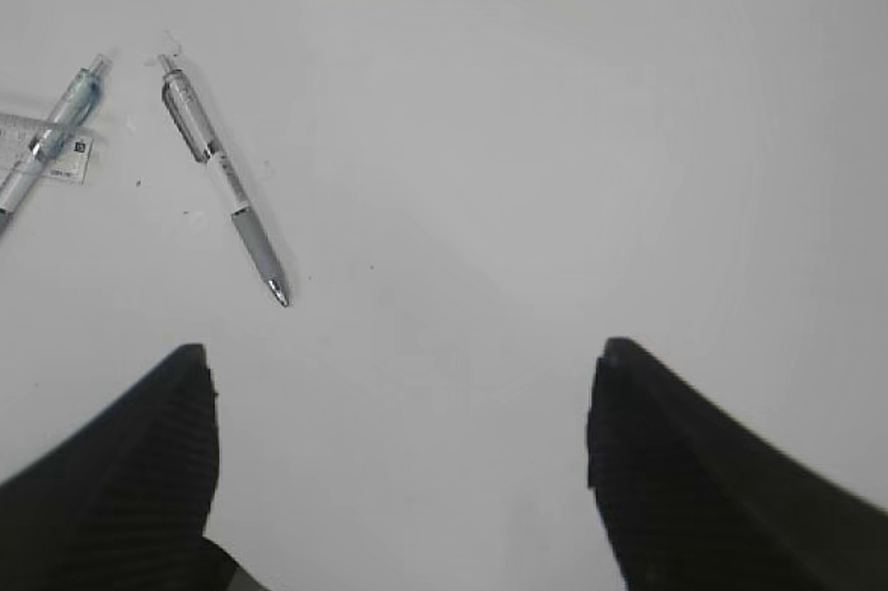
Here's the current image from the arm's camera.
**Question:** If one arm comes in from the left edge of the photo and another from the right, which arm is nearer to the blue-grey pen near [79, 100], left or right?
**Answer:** left

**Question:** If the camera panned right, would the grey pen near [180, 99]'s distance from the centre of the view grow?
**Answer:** yes

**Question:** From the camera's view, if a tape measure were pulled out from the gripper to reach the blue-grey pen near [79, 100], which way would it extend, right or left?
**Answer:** left

